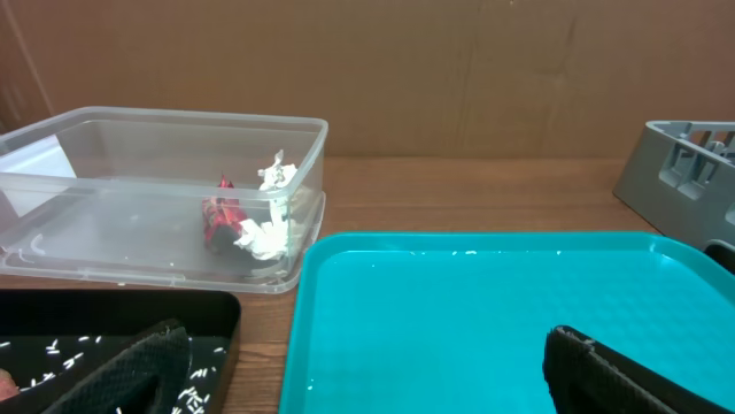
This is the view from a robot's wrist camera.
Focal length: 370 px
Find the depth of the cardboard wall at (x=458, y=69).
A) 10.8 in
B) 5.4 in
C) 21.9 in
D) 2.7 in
C

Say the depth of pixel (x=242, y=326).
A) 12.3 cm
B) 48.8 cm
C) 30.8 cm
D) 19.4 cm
C

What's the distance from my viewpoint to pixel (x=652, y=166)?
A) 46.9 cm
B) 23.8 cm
A

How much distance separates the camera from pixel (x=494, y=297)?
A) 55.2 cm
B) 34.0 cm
B

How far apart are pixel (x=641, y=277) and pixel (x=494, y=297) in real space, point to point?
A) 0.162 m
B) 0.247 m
A

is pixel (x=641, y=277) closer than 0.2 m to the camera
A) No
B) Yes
A

